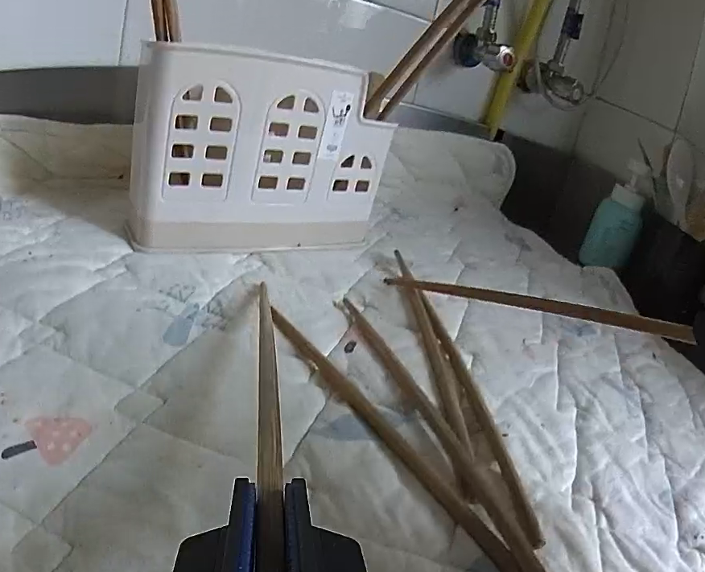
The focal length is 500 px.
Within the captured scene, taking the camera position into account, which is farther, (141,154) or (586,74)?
(586,74)

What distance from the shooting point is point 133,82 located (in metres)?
0.40

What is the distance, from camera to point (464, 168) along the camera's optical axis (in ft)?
1.99

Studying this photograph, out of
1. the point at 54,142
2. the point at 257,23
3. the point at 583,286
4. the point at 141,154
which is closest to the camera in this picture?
the point at 141,154

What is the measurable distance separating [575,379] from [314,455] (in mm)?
209

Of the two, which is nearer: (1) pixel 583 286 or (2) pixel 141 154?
(2) pixel 141 154

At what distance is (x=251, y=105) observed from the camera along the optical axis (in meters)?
0.30

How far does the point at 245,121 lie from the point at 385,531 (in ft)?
0.83

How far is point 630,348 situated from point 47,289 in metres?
0.45

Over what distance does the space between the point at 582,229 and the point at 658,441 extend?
489 mm

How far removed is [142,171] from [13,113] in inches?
7.40

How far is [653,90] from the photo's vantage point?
595 millimetres

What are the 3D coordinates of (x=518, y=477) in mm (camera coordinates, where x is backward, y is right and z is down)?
(-212, 81, 86)

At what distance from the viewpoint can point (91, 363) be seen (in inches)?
8.07

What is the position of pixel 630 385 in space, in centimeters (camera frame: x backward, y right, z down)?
(-33.4, 21.7, 6.6)

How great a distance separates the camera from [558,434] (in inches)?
10.08

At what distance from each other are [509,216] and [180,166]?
20.49 inches

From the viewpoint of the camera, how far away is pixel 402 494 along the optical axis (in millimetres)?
190

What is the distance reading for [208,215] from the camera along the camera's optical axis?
1.072ft

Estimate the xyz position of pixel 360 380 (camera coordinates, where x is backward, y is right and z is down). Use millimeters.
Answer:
(-251, 5, 48)

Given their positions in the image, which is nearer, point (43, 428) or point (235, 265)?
point (43, 428)

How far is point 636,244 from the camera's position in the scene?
57.6 cm

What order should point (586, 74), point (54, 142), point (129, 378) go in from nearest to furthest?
point (129, 378) < point (54, 142) < point (586, 74)
